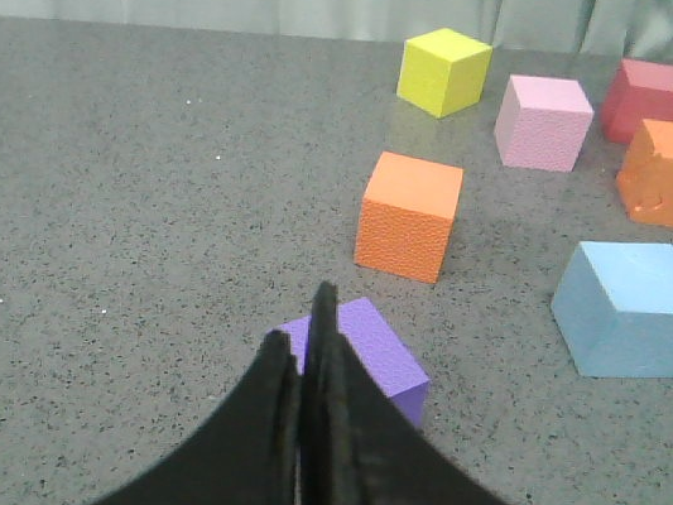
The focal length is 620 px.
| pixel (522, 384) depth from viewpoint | 38 centimetres |
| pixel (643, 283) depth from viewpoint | 36 centimetres |
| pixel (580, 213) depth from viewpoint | 51 centimetres |
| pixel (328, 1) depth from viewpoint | 72 centimetres |
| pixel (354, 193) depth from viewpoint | 50 centimetres |
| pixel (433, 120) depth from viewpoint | 61 centimetres |
